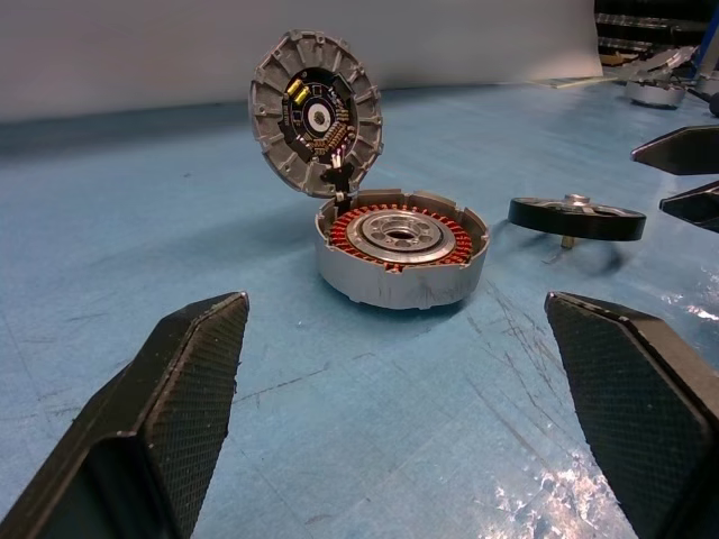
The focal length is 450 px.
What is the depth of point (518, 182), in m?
0.418
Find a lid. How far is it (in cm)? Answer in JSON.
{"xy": [316, 115], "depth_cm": 26.0}
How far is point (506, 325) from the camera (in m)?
0.228
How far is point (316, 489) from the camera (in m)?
0.146
